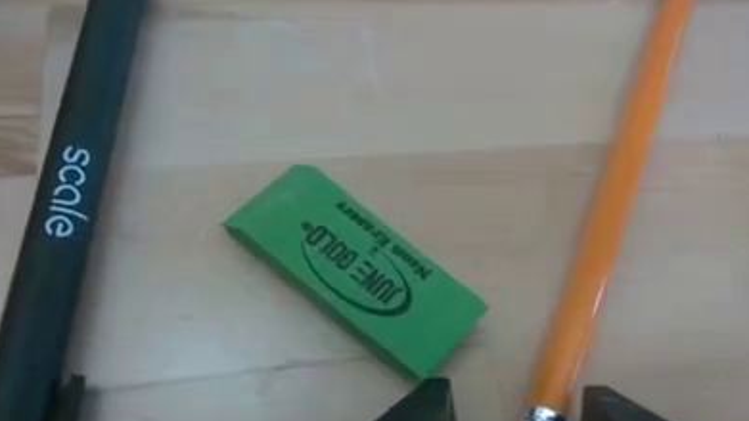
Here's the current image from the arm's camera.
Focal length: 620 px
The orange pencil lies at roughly 4.5 inches from the camera.
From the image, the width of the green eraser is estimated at 0.7 inches.
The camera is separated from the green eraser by 3.9 inches.
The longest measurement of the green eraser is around 1.6 inches.
